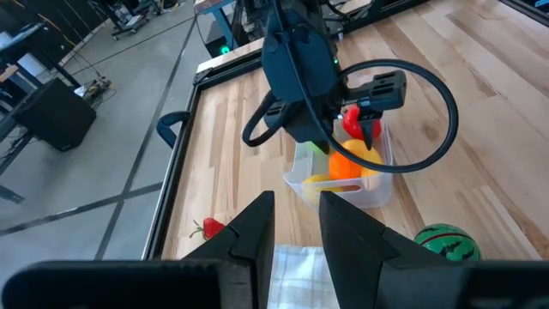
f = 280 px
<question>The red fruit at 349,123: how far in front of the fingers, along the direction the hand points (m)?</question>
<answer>0.305</answer>
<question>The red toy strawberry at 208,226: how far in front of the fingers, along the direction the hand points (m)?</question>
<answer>0.283</answer>
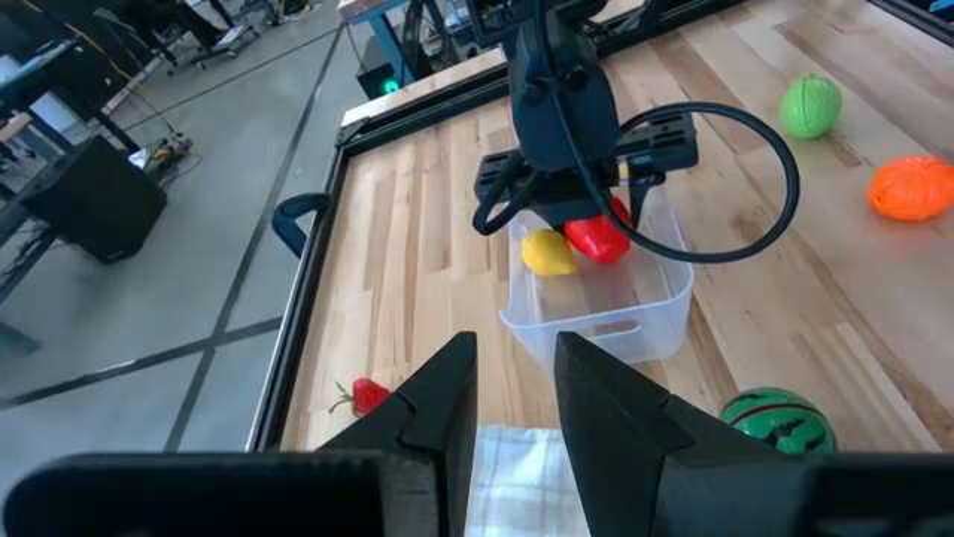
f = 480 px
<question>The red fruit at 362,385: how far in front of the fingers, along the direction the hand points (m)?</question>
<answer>0.301</answer>
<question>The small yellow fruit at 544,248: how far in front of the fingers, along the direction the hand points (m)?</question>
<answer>0.348</answer>
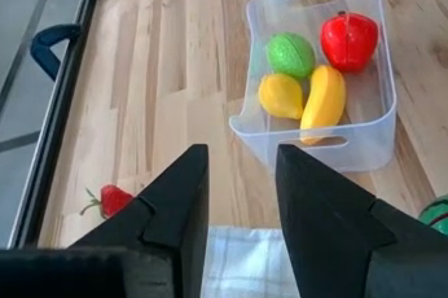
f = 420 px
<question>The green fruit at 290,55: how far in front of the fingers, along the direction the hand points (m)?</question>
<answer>0.324</answer>
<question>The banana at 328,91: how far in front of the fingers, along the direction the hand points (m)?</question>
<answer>0.277</answer>
